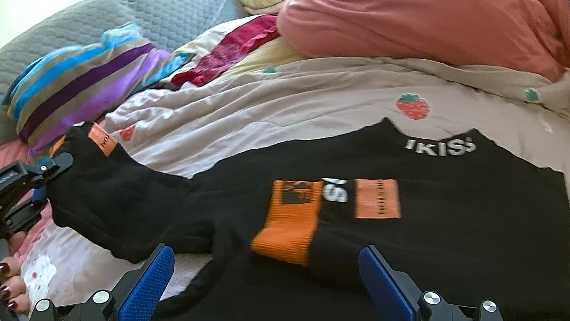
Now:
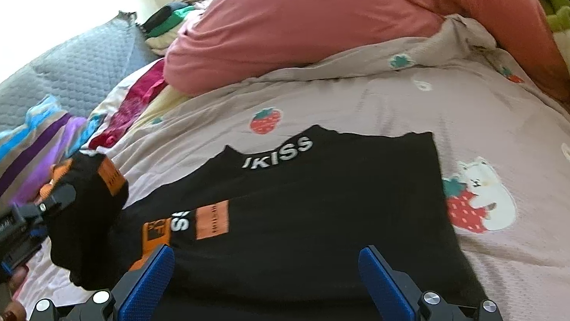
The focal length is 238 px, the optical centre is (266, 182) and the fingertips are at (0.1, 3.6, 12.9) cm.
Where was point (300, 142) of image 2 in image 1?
[466, 141]
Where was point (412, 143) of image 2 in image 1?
[550, 177]
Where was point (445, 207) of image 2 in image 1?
out of view
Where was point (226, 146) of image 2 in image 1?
[385, 119]
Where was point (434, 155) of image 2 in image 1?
[565, 195]
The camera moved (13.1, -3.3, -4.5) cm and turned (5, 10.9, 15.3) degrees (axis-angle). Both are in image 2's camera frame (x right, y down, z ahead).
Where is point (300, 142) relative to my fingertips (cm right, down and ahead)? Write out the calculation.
Same point in image 1: (466, 141)
Lens distortion: too large to triangulate
Depth by eye ≈ 29.3 cm
Right of the camera ≈ 4.3 cm
Down from the camera ≈ -5.1 cm
From the fingertips = (right, down, depth) - fingertips = (4.3, -5.1, 29.3) - (0.1, 3.6, 12.9) = (4.2, -8.7, 16.4) cm
If I closed now, would that point be between the fingertips? no
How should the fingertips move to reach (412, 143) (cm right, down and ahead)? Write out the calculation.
Same point in image 1: (550, 177)
Lens distortion: too large to triangulate
Depth by eye ≈ 21.6 cm
Right of the camera ≈ 15.4 cm
Down from the camera ≈ -4.2 cm
From the fingertips = (right, down, depth) - fingertips = (15.4, -4.2, 21.6) - (0.1, 3.6, 12.9) = (15.3, -7.8, 8.7) cm
If I closed now, would that point be between the fingertips? no
